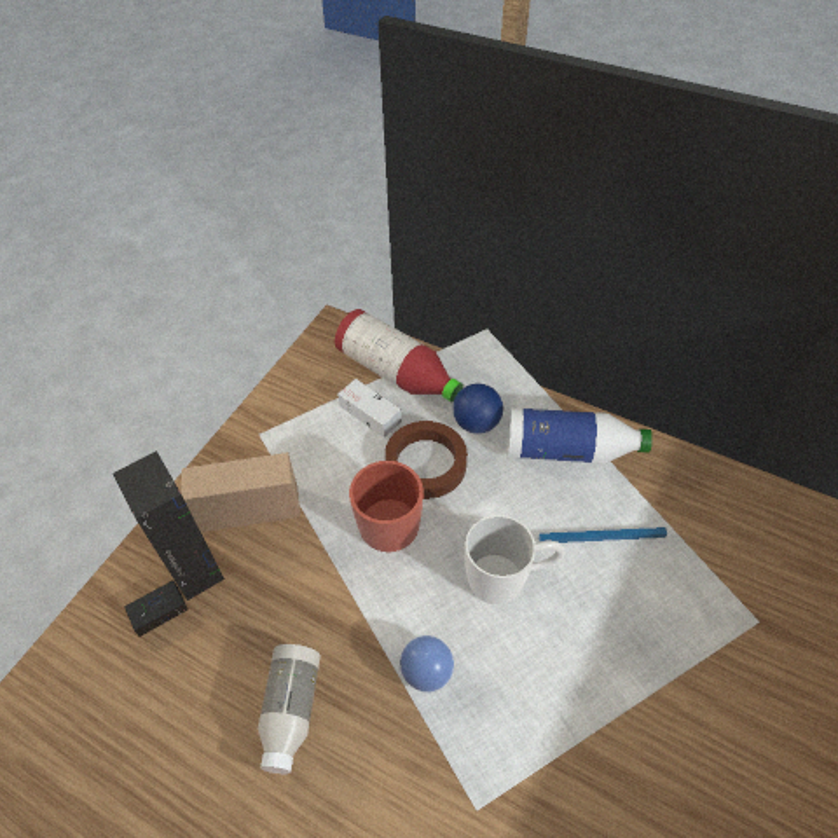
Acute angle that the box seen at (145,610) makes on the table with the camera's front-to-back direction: 58 deg
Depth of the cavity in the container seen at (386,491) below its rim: 0.074 m
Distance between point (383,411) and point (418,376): 0.066 m
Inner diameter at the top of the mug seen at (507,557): 0.071 m
